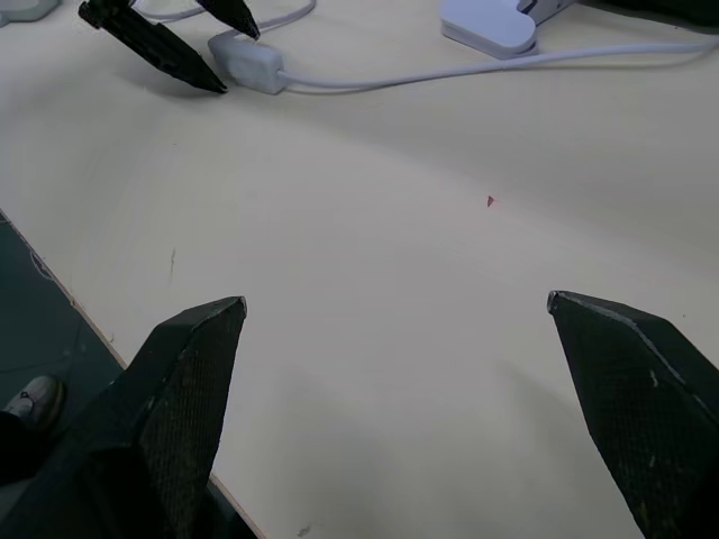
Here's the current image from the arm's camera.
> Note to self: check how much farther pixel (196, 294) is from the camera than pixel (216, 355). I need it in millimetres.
The camera's distance to pixel (196, 294) is greater than its distance to pixel (216, 355) by 117 mm.
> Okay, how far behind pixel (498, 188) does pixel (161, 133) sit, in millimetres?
Relative to pixel (498, 188), pixel (161, 133) is further back by 68 mm.
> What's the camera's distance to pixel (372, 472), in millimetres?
Seen from the camera, pixel (372, 472) lies at a depth of 141 mm.
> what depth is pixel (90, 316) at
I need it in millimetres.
Pixel (90, 316) sits 205 mm from the camera.
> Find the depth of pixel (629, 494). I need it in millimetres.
Looking through the camera, pixel (629, 494) is about 72 mm away.
